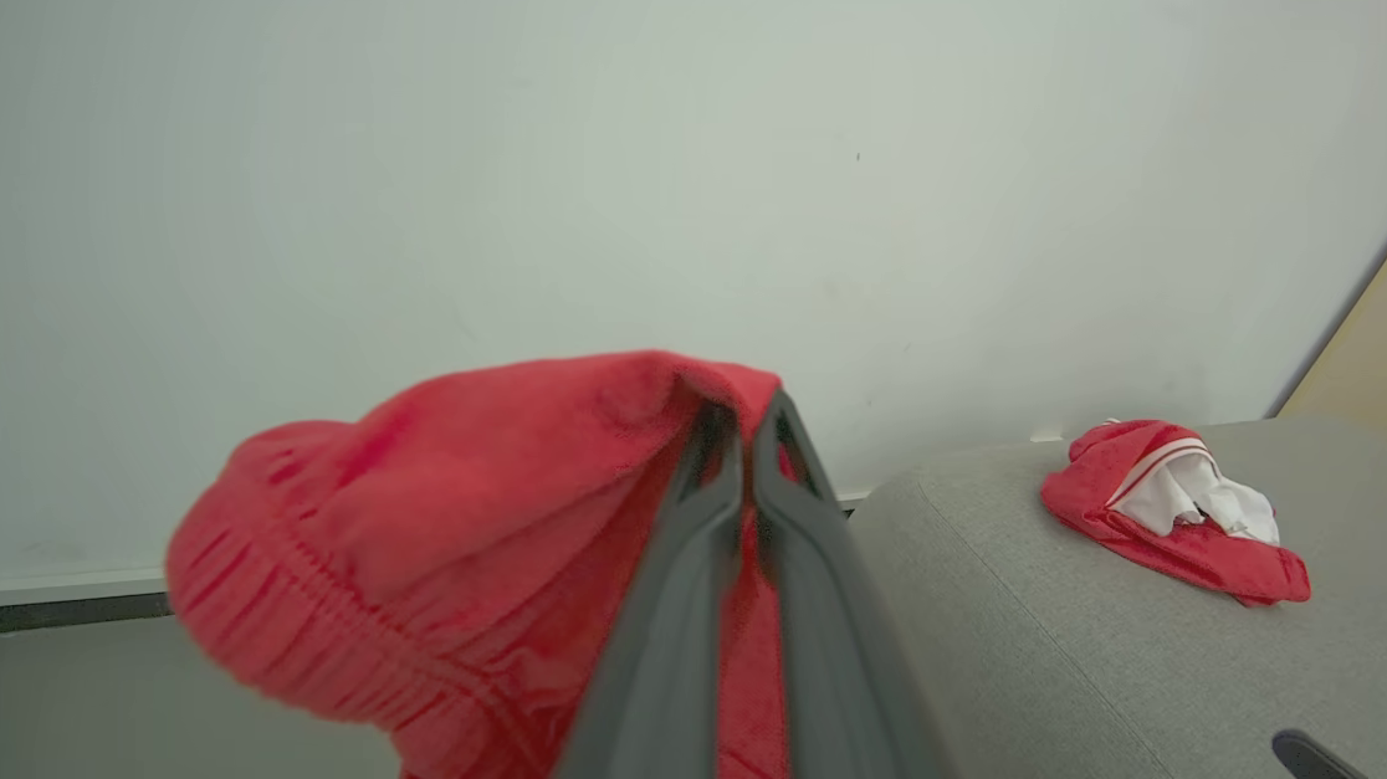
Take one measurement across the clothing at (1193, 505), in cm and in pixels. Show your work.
Real span: about 10.5 cm
Edge pixels: (1159, 570), (1216, 465)
Span in the image = sqrt((1216 - 1159)^2 + (570 - 465)^2) = 119 px
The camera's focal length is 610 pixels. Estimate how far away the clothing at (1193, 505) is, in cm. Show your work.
Depth = focal length * real span / span in the image = 610 * 10.5 / 119 = 53.8 cm
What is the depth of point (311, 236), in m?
0.53
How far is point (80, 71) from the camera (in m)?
0.41
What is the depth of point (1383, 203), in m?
1.20
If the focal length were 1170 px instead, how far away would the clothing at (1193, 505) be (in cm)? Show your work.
Depth = focal length * real span / span in the image = 1170 * 10.5 / 119 = 103.2 cm
